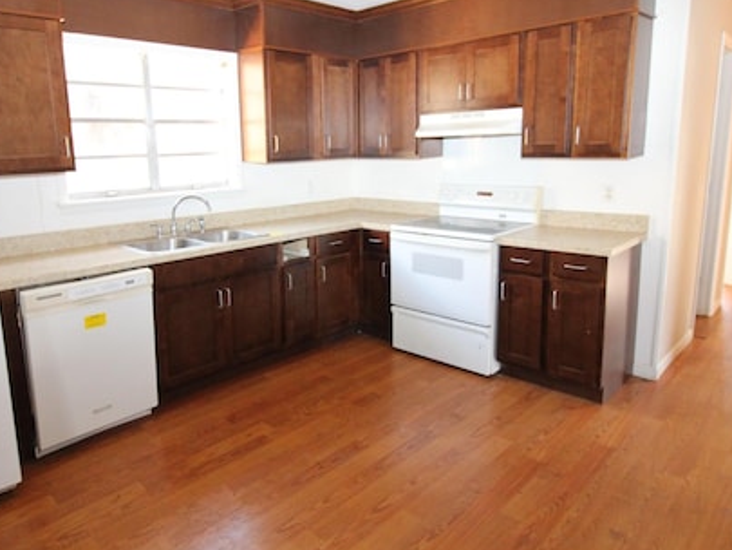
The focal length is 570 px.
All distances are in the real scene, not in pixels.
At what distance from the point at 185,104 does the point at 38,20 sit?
1.28 m

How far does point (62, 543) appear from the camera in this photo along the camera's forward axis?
2.19m

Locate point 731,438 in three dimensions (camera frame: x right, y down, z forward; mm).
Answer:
(1843, 827, 3090)

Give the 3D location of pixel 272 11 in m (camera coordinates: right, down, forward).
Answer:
(-0.66, -1.83, 3.86)

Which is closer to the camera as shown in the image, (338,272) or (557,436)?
(557,436)

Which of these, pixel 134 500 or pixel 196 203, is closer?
pixel 134 500

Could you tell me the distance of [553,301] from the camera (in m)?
3.47

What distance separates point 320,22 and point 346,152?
3.27 ft

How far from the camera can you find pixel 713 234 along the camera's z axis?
488 centimetres

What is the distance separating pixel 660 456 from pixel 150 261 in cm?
277

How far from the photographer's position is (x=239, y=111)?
4184 mm

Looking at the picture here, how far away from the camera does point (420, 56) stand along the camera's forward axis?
13.6 feet

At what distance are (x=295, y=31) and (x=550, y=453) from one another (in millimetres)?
3199

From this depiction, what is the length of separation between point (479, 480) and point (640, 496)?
67 cm

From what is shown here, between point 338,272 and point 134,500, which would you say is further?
point 338,272

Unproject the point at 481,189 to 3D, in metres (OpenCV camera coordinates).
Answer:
(0.84, -0.64, 4.28)

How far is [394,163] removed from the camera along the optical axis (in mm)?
4857

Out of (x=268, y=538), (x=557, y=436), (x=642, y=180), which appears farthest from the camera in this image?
(x=642, y=180)

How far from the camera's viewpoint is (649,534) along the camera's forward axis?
7.72 ft

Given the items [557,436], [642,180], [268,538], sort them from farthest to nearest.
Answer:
[642,180], [557,436], [268,538]

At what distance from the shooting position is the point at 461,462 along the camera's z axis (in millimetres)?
2817

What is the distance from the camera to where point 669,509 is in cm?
251

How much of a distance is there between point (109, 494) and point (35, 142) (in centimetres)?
179
